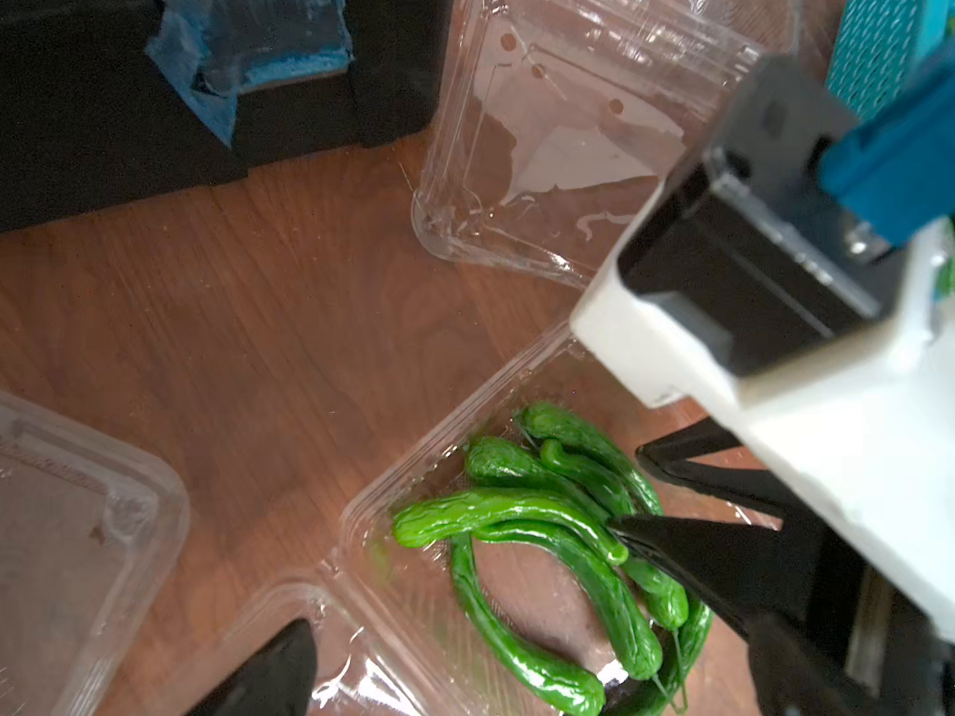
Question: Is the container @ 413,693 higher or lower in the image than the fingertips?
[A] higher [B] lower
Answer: B

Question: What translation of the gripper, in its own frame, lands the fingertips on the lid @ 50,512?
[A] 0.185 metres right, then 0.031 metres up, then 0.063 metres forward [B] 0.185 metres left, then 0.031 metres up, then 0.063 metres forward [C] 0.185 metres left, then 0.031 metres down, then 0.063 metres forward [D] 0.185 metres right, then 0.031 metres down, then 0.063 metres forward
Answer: C

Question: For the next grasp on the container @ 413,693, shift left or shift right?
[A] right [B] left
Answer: B

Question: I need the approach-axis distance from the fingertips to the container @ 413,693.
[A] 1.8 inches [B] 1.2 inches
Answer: A

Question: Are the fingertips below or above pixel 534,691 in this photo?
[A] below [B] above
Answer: B

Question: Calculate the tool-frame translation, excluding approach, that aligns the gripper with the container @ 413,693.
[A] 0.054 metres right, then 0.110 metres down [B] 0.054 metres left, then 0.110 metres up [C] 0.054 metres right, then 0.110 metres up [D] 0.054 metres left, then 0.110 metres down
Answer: D

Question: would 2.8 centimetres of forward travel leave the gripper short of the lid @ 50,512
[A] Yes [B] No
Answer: A

